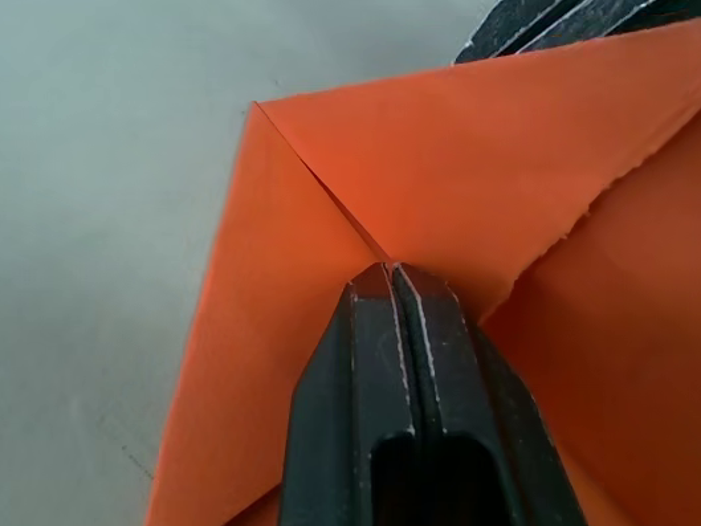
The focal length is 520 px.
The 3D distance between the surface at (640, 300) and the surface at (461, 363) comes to 3.2 centimeters.
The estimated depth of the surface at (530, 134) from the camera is 8.1 centimeters.
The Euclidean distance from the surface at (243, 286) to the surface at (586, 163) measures 6.0 centimeters.
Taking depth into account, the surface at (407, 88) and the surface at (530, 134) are 2.6 centimeters apart.
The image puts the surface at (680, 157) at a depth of 6.9 centimeters.
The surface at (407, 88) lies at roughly 9.6 centimeters from the camera.
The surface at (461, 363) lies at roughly 6.4 centimeters from the camera.
